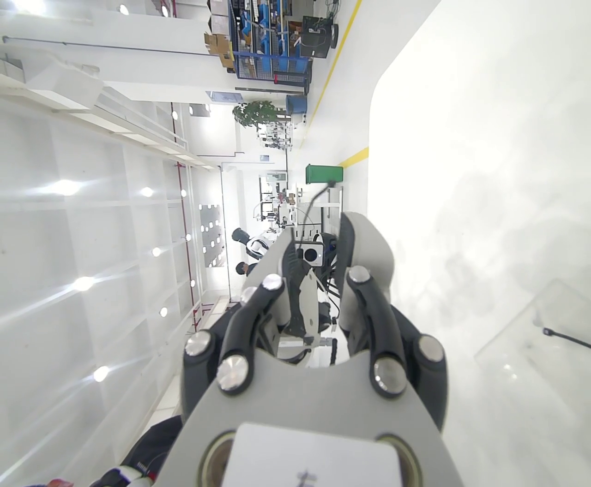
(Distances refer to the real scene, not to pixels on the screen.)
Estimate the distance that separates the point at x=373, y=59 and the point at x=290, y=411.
235 cm
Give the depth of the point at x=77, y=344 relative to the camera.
318 cm
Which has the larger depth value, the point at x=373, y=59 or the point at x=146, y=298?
The point at x=146, y=298
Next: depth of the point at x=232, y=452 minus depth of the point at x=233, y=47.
-348 cm
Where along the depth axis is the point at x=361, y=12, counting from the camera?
199 cm
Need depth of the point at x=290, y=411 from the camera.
5 cm
